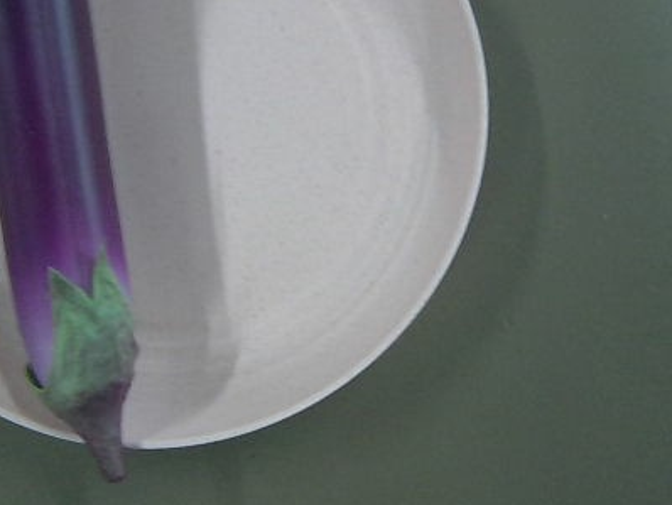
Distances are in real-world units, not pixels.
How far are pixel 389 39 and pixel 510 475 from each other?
16.9 cm

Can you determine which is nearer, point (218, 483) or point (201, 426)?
point (201, 426)

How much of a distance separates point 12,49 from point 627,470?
0.260 metres

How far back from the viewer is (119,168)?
0.962 ft

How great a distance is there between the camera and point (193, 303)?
0.293 meters

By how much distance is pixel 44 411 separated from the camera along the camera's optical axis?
26.9cm

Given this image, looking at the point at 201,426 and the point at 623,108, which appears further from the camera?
the point at 623,108

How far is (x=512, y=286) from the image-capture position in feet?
0.975

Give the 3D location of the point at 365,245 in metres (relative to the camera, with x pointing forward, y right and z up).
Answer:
(0.290, 0.011, 0.003)

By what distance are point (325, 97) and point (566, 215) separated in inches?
4.02

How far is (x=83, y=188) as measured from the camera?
25.1 cm

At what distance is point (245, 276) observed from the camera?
11.52 inches

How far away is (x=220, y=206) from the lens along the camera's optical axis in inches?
11.55

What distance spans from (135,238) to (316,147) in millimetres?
75

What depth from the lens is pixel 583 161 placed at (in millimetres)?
297

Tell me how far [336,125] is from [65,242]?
10.6 cm

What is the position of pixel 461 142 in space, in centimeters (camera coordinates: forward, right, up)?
(27.6, 4.4, 3.9)

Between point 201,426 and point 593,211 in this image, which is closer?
point 201,426

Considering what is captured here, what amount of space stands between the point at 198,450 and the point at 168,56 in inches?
5.82

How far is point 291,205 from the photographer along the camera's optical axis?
29.3cm

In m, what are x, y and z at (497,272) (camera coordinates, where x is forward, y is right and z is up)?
(0.297, 0.061, -0.008)
